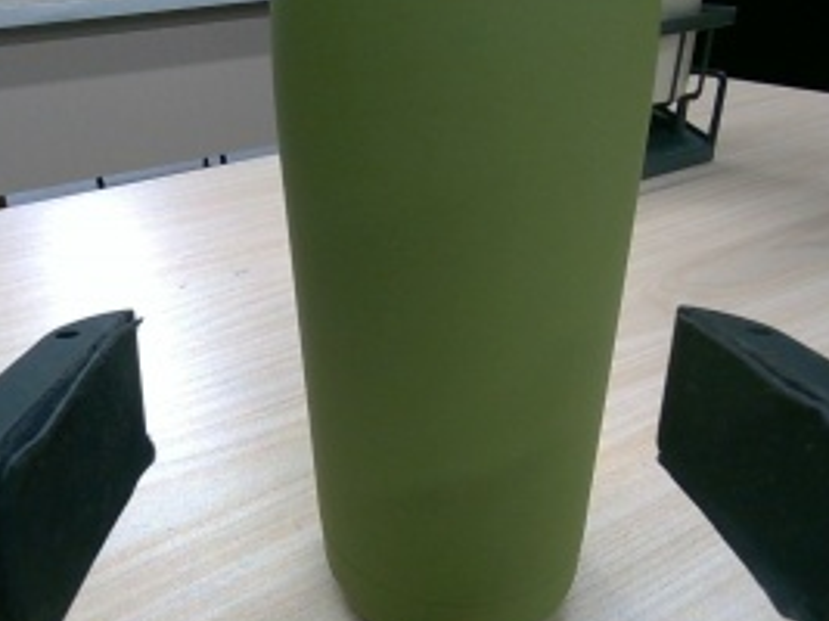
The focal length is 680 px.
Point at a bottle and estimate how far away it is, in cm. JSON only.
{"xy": [461, 281], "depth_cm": 11.9}
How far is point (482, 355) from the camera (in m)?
0.127
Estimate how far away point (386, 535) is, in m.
0.155
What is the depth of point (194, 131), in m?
1.670
